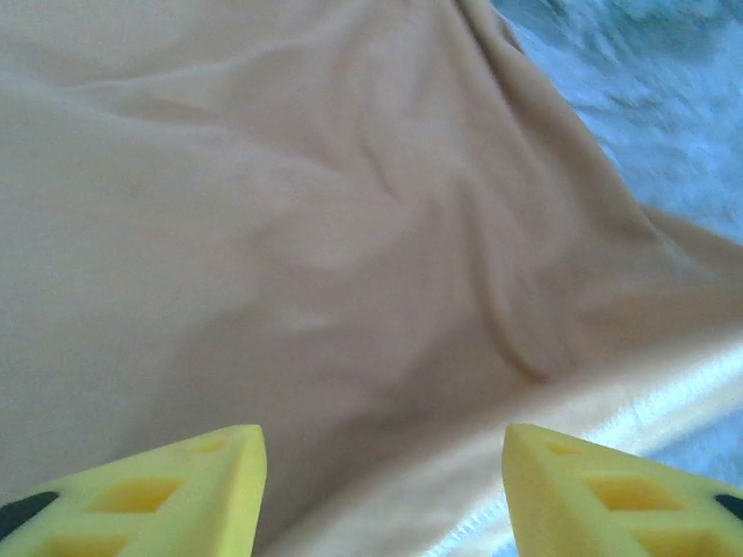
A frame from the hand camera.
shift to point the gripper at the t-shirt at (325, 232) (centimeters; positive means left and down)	[+2.4, -0.7]
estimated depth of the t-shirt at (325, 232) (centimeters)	19.0
